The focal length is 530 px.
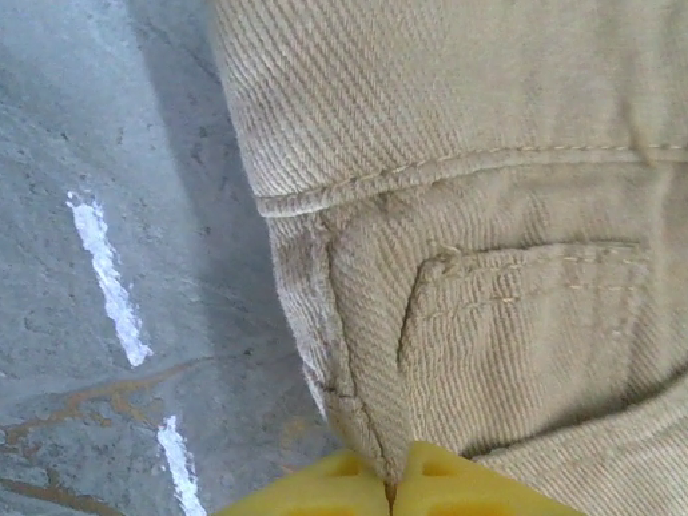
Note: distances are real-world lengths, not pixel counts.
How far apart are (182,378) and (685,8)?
12.1cm

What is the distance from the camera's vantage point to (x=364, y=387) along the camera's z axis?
0.081 metres

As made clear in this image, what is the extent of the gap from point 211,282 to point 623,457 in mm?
93

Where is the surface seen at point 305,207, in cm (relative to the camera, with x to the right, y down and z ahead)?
(-0.6, -0.8, 8.3)

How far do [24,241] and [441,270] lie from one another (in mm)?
76

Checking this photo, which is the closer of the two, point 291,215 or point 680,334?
point 291,215

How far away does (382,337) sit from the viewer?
0.273 feet

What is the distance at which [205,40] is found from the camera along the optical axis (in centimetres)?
9.6

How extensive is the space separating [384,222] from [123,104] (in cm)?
5.2

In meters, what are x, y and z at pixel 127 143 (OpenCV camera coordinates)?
(-0.039, -0.021, 0.098)

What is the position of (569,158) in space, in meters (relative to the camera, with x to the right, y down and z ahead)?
(0.042, -0.019, 0.095)

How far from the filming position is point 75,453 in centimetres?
10.6

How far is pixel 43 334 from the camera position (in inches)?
4.00

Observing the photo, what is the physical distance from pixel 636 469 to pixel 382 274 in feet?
0.243

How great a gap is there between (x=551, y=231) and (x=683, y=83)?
4.0cm

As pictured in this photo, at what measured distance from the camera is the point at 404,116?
0.084m

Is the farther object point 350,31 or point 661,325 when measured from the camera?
point 661,325

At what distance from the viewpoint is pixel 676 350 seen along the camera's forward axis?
0.105 m

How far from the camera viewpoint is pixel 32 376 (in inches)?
4.05

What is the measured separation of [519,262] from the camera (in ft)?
0.311
